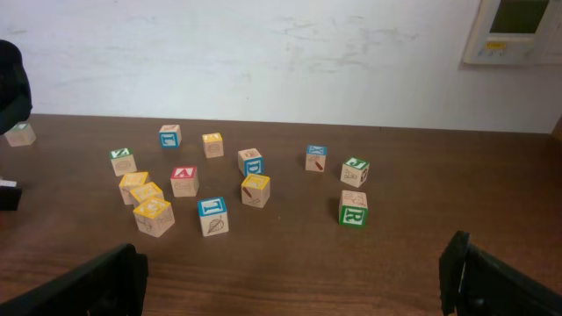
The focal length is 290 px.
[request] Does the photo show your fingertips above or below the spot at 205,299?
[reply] above
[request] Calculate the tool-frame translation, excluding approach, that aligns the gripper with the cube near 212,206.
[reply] left 7.8 cm / down 11.8 cm
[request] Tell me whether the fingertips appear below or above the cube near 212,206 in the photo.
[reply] below
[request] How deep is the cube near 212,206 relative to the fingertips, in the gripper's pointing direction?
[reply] 20.3 cm
